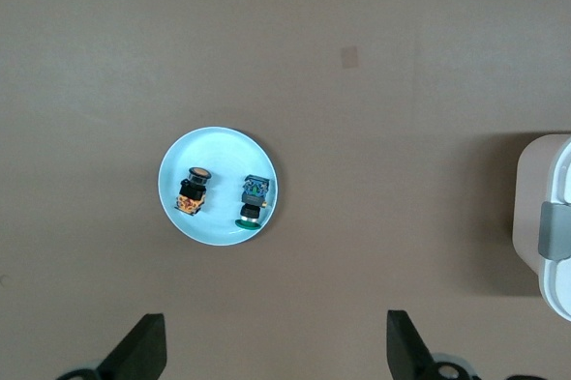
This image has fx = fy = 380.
The left/right gap between the gripper fingers and the light blue plate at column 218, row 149 measures 11.9 centimetres left.
To be aimed dead at the light blue plate, I should move in my camera view up.
Moving straight along its axis, the tool tip reaches the level of the light blue plate after 42.1 centimetres.
